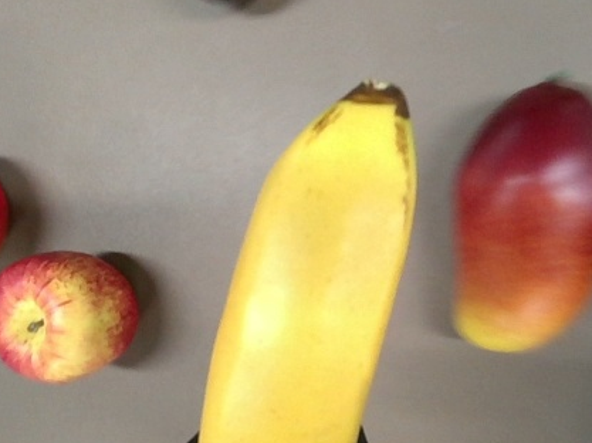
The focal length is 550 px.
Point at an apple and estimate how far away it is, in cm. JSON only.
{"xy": [61, 317], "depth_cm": 28.2}
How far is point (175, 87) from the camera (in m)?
0.32
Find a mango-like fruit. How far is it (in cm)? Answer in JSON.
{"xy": [535, 234], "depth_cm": 22.6}
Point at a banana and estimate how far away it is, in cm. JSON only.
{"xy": [308, 344], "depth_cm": 11.5}
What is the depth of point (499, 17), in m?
0.27
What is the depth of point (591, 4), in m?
0.26
